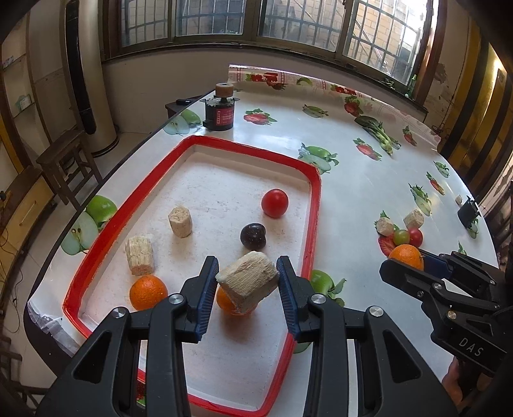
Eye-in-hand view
Question: how far and which way, in camera directions (left/right, up/down, forward/back), is the red tomato located at column 275, row 201 from the red-rimmed tray located at column 204, row 167? Measure in cm.
Answer: Right: 9.5 centimetres, down: 5.5 centimetres, back: 6.7 centimetres.

Question: Image question: is the red-rimmed tray located at column 204, row 167 up or down from the dark fruit located at column 253, row 232?
Answer: Up.

Question: Does the red tomato located at column 275, row 201 have a width above 5 centimetres?
Answer: No.

Question: In terms of the image's left and right, which way does the red tomato located at column 275, row 201 go to reach the small beige chunk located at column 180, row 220?
Answer: Left.

